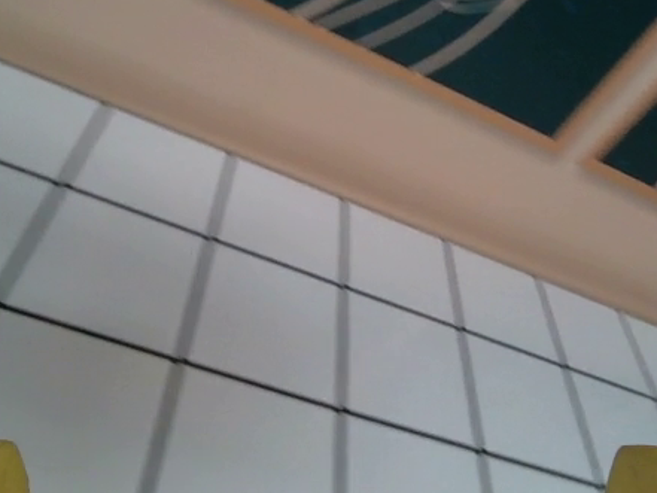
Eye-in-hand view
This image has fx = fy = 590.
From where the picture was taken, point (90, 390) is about 0.29 metres away.
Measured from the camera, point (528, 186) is 0.51 metres away.
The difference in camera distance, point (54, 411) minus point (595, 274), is -0.31 metres.
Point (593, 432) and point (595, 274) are 0.19 metres apart.
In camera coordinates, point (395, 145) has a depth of 0.49 metres.
